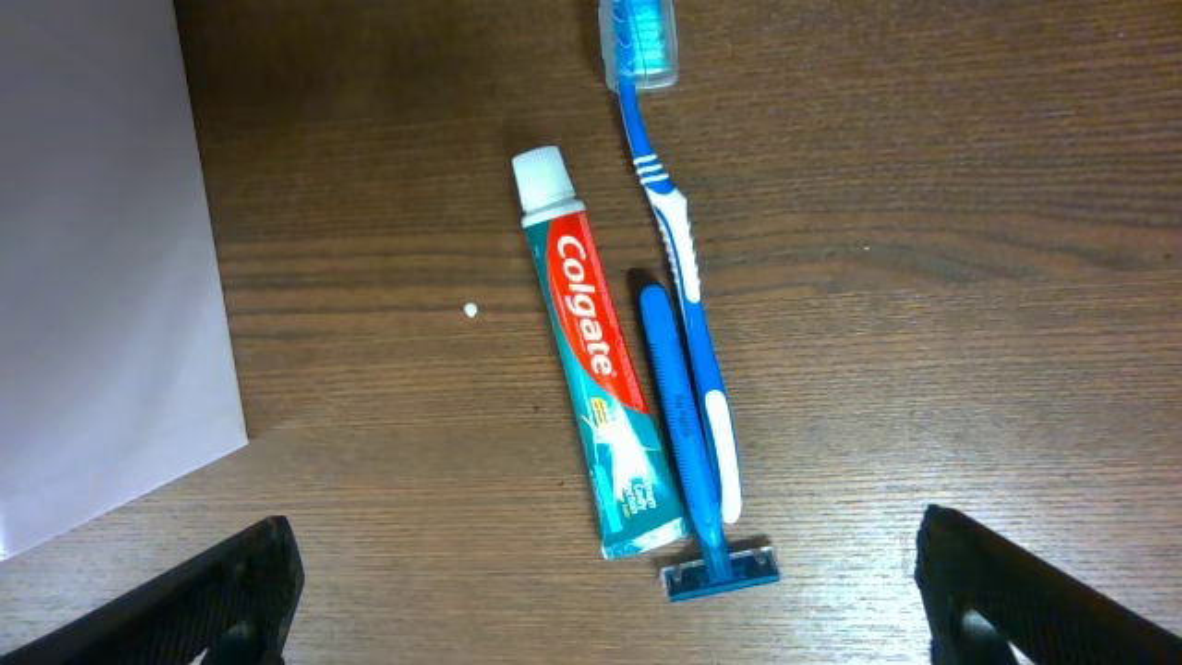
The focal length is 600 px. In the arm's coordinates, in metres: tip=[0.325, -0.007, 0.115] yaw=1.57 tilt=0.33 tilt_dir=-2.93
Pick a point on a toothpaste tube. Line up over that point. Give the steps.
Toothpaste tube: at (595, 370)
Spot straight below the gripper: (611, 401)
Error right in the picture ≈ -0.005 m
Error up in the picture ≈ 0.011 m
Picture right, in the arm's axes = (cos(yaw), sin(yaw)) = (cos(1.57), sin(1.57)) = (0.001, 1.000)
Picture up, in the arm's axes = (-sin(yaw), cos(yaw)) = (-1.000, 0.001)
Move = error right · picture right + error up · picture up = -0.005 · (0.001, 1.000) + 0.011 · (-1.000, 0.001) = (-0.011, -0.005) m
Target = tip + move = (0.325, -0.007) + (-0.011, -0.005) = (0.314, -0.012) m
Distance to move = √((-0.011)² + (-0.005)²) = 0.012 m
Lined up before the move (within 0.02 m)? 0.012 < 0.02, so yes
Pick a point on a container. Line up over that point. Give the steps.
Container: at (93, 278)
Spot straight below the gripper: (611, 401)
Error right in the picture ≈ -0.145 m
Error up in the picture ≈ 0.042 m
Picture right, in the arm's axes = (cos(yaw), sin(yaw)) = (cos(1.57), sin(1.57)) = (0.001, 1.000)
Picture up, in the arm's axes = (-sin(yaw), cos(yaw)) = (-1.000, 0.001)
Move = error right · picture right + error up · picture up = -0.145 · (0.001, 1.000) + 0.042 · (-1.000, 0.001) = (-0.042, -0.145) m
Target = tip + move = (0.325, -0.007) + (-0.042, -0.145) = (0.283, -0.152) m
Distance to move = √((-0.042)² + (-0.145)²) = 0.151 m
Lined up before the move (within 0.02 m)? 0.151 ≥ 0.02, so no
